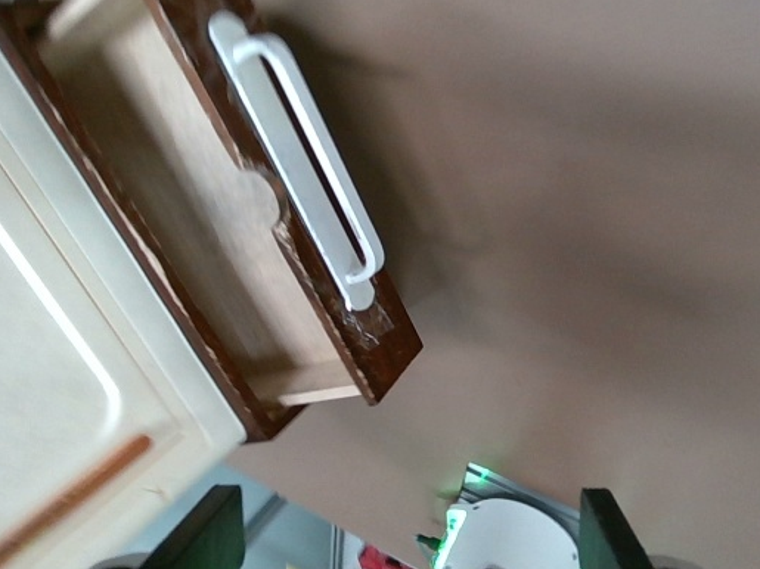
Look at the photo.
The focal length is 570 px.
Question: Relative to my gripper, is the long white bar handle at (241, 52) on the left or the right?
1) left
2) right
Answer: 1)

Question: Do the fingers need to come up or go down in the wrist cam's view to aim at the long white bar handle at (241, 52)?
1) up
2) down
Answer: 1)

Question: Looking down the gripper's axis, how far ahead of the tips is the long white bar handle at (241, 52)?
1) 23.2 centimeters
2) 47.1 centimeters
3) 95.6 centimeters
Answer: 1)

